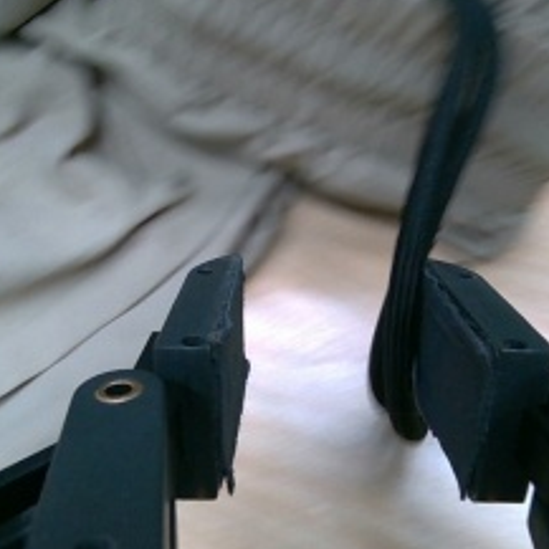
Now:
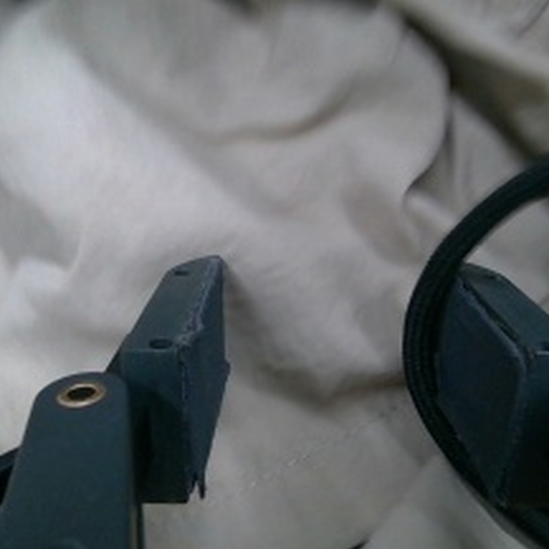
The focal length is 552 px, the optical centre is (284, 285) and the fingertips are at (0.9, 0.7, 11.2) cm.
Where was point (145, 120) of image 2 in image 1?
out of view
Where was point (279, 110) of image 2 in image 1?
out of view
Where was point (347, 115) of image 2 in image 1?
[36, 120]
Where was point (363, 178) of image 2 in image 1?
[44, 158]
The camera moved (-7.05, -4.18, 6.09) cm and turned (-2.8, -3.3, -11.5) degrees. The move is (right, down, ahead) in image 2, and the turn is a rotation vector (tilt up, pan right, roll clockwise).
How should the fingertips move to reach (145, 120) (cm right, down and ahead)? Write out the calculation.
Same point in image 1: out of view, so can't triangulate
Depth by eye: about 13.3 cm
Right of the camera = (x - centre x) * depth / focal length = (145 - 284) * 13.3 / 552 = -3.3 cm
Down from the camera = (y - centre y) * depth / focal length = (120 - 285) * 13.3 / 552 = -4.0 cm
From the fingertips = (right, down, depth) - fingertips = (-3.3, -4.0, 13.3) - (0.9, 0.7, 11.2) = (-4.2, -4.7, 2.1) cm
If I closed now, would that point be between the fingertips? no
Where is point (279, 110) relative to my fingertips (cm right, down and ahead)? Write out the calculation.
Same point in image 1: out of view, so can't triangulate
Depth by eye: about 13.3 cm
Right of the camera = (x - centre x) * depth / focal length = (279 - 284) * 13.3 / 552 = -0.1 cm
Down from the camera = (y - centre y) * depth / focal length = (110 - 285) * 13.3 / 552 = -4.2 cm
From the fingertips = (right, down, depth) - fingertips = (-0.1, -4.2, 13.3) - (0.9, 0.7, 11.2) = (-1.0, -4.9, 2.1) cm
If I closed now, would that point be between the fingertips? no
